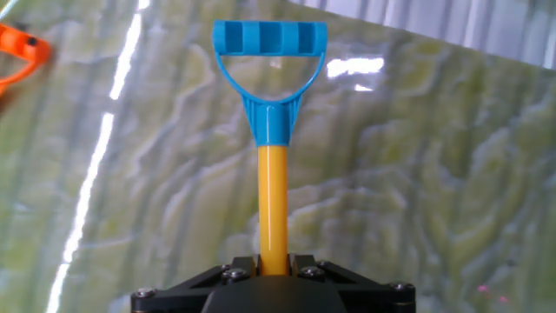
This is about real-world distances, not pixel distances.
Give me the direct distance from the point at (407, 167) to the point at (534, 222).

125mm

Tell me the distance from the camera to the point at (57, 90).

375mm

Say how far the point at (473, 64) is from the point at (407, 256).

191mm

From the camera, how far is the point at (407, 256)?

359mm

